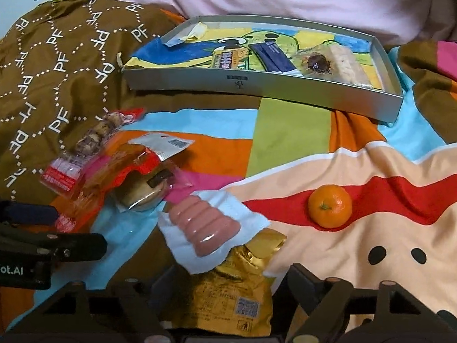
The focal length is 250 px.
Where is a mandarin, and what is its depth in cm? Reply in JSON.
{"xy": [329, 205], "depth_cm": 18.5}
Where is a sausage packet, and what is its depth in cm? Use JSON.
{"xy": [205, 229], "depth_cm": 17.3}
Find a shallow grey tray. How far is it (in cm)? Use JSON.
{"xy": [264, 89], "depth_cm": 24.9}
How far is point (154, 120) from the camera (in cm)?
27.4
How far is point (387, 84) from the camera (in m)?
0.251
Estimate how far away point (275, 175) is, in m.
0.233
